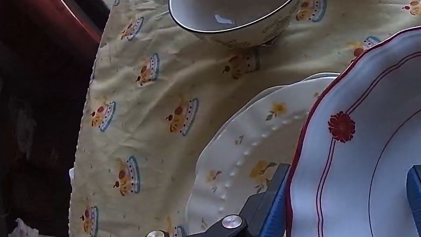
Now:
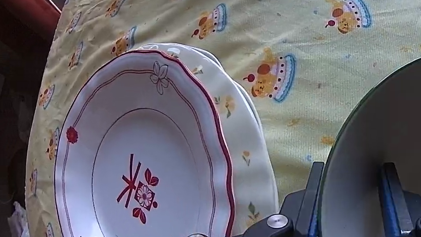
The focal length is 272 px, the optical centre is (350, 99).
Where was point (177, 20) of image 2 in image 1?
[318, 46]
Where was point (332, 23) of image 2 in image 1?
out of view
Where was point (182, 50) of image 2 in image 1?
hidden
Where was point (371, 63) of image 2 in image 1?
out of view
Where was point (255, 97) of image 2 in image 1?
out of view
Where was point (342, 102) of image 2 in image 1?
out of view
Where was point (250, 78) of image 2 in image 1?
out of view
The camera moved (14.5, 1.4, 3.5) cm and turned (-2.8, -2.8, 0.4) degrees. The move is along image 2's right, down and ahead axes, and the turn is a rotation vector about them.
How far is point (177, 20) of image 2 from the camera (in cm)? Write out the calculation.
Same point in image 1: (318, 46)
Lens distortion: too large to triangulate
Depth by eye ~ 21.0 cm
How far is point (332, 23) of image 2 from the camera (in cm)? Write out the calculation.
Same point in image 1: out of view, so can't triangulate
Depth by eye ~ 20.5 cm
